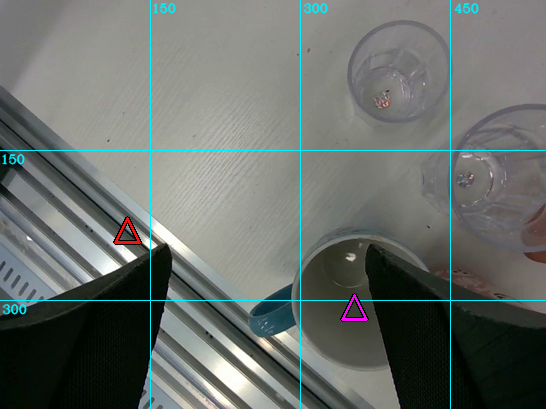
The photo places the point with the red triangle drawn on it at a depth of 32.9cm.
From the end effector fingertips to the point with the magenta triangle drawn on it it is 14.2cm.
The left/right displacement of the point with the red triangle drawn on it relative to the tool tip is 13.9cm to the left.
